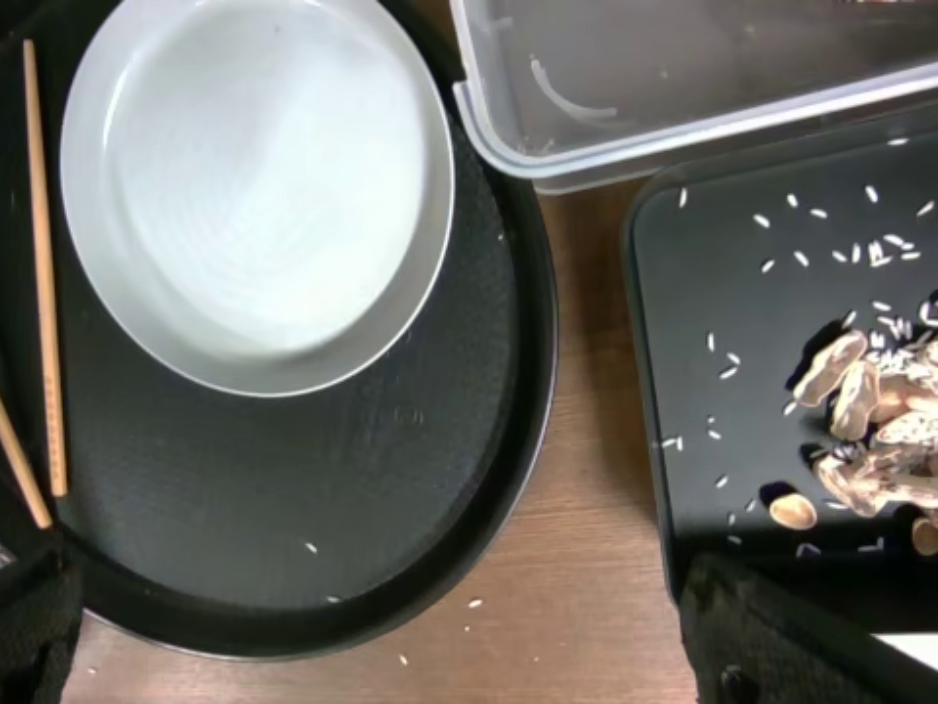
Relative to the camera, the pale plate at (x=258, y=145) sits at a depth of 11.4 inches.
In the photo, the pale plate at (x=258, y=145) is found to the left of the gripper.
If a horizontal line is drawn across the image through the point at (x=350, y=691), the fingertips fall above it.
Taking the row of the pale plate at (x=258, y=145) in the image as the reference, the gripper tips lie below it.
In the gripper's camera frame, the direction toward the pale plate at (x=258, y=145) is up.
